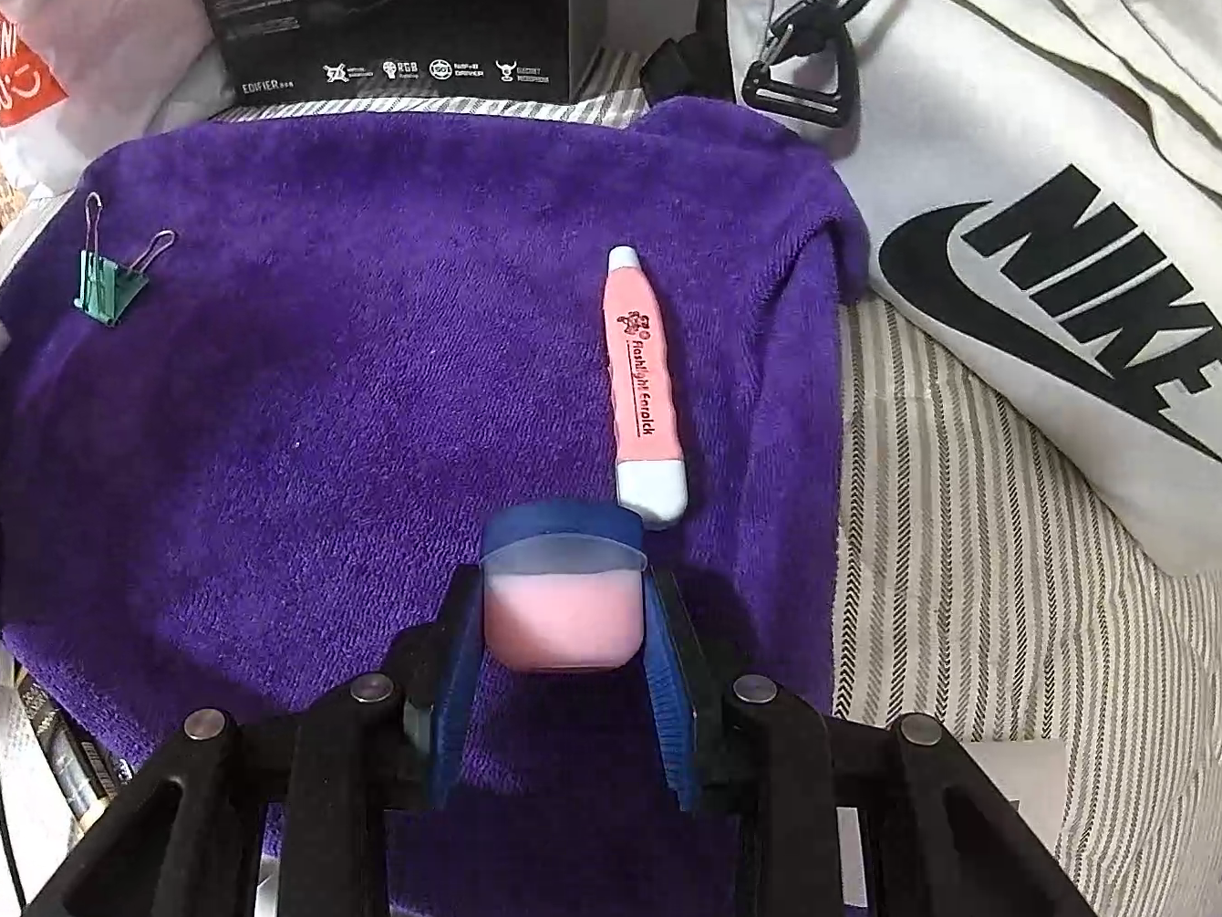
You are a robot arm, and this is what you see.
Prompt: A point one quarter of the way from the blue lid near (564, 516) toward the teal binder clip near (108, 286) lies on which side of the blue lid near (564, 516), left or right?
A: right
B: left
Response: B

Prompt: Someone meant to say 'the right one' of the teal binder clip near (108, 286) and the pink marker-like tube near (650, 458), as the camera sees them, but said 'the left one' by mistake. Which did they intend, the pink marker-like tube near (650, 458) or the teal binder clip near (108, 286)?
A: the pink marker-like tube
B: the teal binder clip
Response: A

